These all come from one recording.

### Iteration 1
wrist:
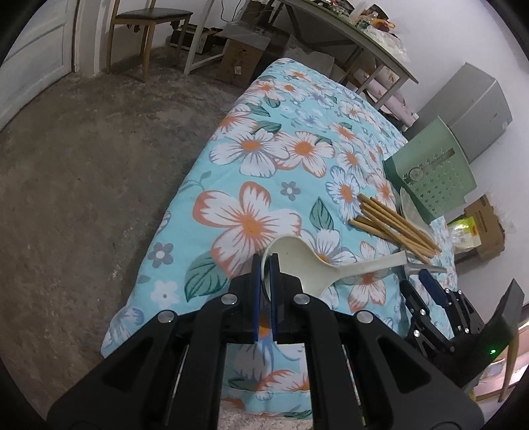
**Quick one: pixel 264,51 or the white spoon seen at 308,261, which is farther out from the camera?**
pixel 264,51

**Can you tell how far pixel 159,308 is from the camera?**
9.5cm

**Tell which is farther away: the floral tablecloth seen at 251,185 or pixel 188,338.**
the floral tablecloth seen at 251,185

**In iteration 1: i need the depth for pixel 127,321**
8.4cm


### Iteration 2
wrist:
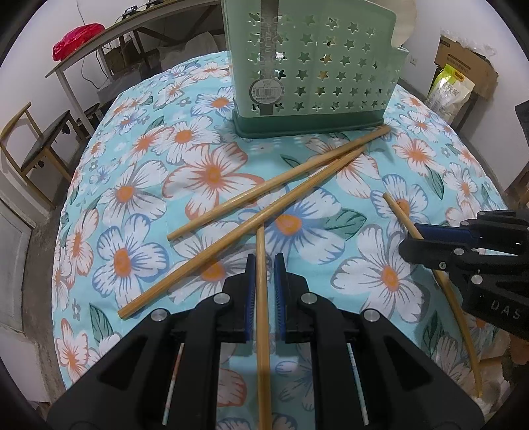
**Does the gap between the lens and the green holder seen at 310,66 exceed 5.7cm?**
yes

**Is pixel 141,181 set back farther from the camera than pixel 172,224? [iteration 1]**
yes

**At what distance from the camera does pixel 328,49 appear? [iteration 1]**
133.6cm

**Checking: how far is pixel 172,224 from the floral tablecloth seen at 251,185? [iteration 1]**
6.7cm

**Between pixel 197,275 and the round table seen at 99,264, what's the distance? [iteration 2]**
8.4cm

